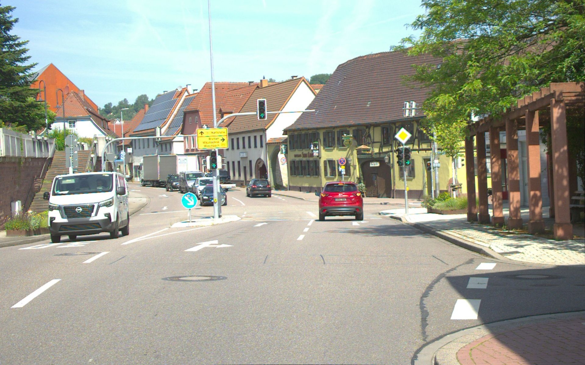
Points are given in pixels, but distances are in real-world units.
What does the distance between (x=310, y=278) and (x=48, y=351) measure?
5998mm

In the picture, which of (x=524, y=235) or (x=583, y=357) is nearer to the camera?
(x=583, y=357)

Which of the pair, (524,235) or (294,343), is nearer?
(294,343)

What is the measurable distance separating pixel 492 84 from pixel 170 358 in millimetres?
19455

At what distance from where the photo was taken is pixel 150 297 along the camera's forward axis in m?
12.0

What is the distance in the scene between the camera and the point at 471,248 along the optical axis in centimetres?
2146

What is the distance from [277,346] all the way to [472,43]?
18.2 m

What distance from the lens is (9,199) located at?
46.8 meters

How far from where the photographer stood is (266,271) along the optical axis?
50.0ft

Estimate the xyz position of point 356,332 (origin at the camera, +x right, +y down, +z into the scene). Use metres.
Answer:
(0.59, 1.38, 9.36)

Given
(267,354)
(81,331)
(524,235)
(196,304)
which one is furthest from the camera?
(524,235)

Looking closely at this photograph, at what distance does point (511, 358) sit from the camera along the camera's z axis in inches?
308

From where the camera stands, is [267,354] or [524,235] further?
[524,235]

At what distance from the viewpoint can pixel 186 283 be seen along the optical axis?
538 inches

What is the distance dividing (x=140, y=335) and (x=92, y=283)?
15.1ft

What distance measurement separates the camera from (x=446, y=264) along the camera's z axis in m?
16.5

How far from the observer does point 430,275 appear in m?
14.4

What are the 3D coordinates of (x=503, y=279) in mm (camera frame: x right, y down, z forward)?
(2835, 1335, 13903)

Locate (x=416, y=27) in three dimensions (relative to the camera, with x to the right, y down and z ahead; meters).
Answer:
(3.23, -3.89, 26.91)

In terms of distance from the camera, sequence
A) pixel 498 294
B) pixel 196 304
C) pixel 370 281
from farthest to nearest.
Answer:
pixel 370 281
pixel 498 294
pixel 196 304

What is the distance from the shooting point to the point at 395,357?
8146 mm

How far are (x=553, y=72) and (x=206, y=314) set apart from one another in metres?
16.3

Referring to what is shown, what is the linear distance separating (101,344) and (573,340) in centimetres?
389
